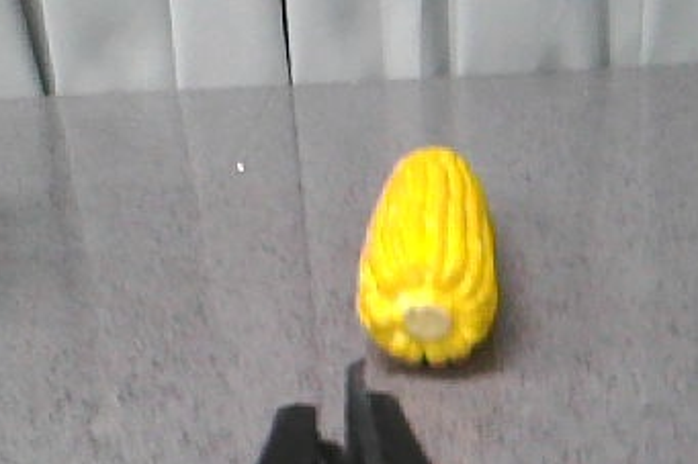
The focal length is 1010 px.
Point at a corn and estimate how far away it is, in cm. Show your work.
Position in the image: (424, 303)
Endpoints: (361, 256), (492, 256)
Span in the image = 492 - 361 = 131 px
Physical span: about 4.8 cm
Depth = focal length * physical span / span in the image = 1010 * 4.8 / 131 = 37.0 cm
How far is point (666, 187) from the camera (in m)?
0.522
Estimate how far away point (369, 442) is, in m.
0.100
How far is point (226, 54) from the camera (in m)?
0.789
